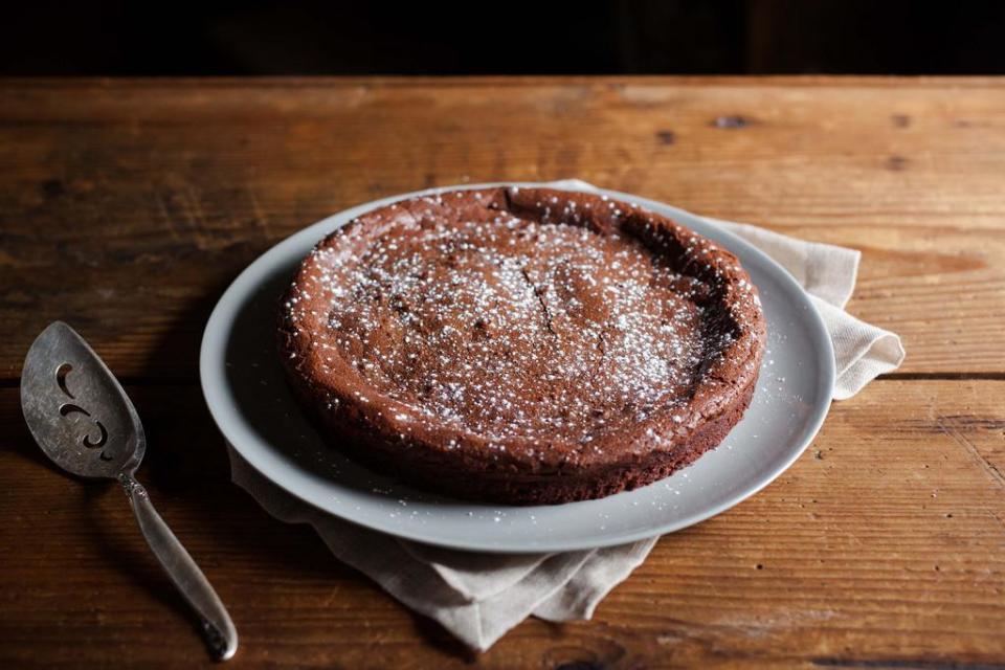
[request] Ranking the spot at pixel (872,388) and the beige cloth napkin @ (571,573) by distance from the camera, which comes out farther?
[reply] The spot at pixel (872,388)
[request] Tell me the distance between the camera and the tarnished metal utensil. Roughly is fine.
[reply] About 69 cm
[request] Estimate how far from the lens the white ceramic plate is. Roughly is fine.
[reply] About 63 cm
